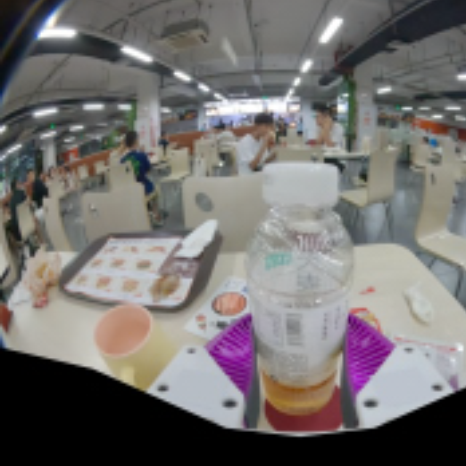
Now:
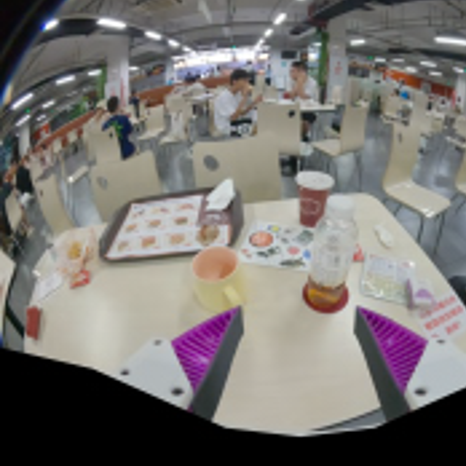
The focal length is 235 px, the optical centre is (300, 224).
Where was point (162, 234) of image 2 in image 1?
[119, 276]
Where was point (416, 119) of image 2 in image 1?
[446, 163]
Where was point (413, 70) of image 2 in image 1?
[440, 117]
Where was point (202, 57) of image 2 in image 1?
[234, 106]
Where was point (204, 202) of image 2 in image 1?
[178, 246]
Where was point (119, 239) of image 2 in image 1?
[81, 272]
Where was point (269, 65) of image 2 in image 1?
[300, 118]
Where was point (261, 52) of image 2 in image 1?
[291, 103]
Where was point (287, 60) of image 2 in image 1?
[317, 111]
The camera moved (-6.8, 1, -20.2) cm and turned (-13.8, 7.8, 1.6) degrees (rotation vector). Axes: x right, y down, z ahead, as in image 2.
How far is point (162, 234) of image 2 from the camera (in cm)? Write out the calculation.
Match in image 1: (119, 276)
Lens distortion: too large to triangulate
Depth ≈ 53.7 cm
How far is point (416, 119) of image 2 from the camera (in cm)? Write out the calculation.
Match in image 1: (446, 163)
Lens distortion: too large to triangulate
Depth ≈ 311.1 cm
